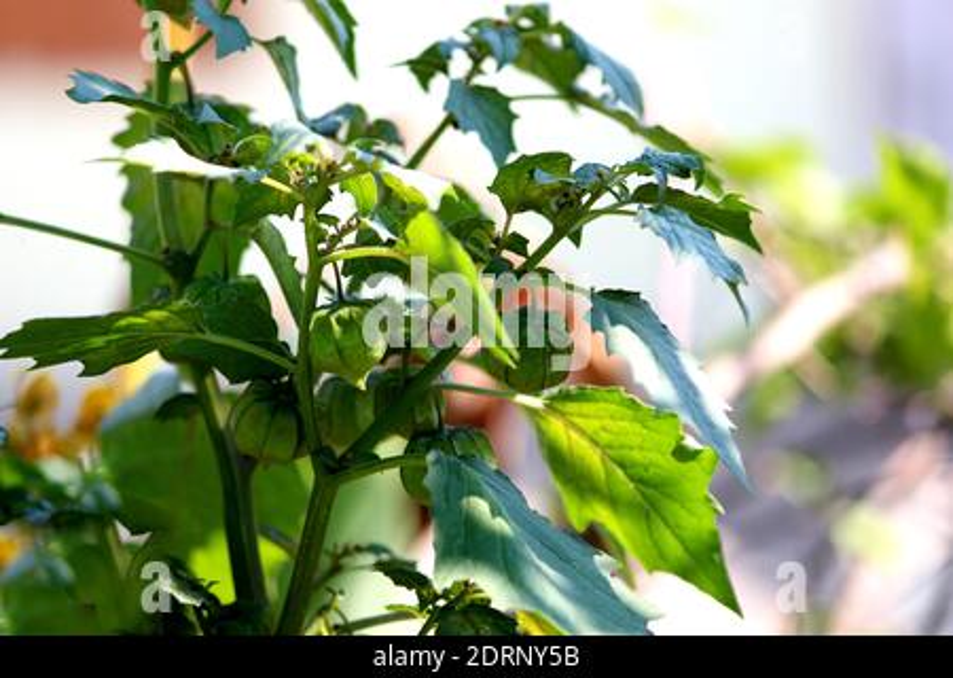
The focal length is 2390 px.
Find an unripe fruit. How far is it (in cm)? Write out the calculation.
Pixel: (534, 352)
Edge pixels: (509, 386), (560, 314)
Span in pixels = √((560 − 509)² + (386 − 314)²) = 88 px
Actual span ≈ 2.6 cm
Depth = focal length × actual span / span in pixels = 2390 × 2.6 / 88 = 70.6 cm
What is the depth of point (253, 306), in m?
0.697
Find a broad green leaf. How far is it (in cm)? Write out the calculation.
Pixel: (634, 482)
Edge pixels: (553, 393), (735, 609)
Span in pixels = √((735 − 553)² + (609 − 393)²) = 282 px
Actual span ≈ 8.1 cm
Depth = focal length × actual span / span in pixels = 2390 × 8.1 / 282 = 68.6 cm
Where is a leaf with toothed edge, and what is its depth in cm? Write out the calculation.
Pixel: (522, 554)
Edge pixels: (426, 484), (640, 634)
Span in pixels = √((640 − 426)² + (634 − 484)²) = 261 px
Actual span ≈ 6.9 cm
Depth = focal length × actual span / span in pixels = 2390 × 6.9 / 261 = 63.2 cm
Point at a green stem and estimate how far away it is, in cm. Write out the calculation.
Pixel: (322, 482)
Edge pixels: (301, 630), (314, 210)
Span in pixels = √((314 − 301)² + (630 − 210)²) = 420 px
Actual span ≈ 12.4 cm
Depth = focal length × actual span / span in pixels = 2390 × 12.4 / 420 = 70.6 cm
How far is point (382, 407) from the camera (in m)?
0.697
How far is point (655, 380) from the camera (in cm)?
64.9
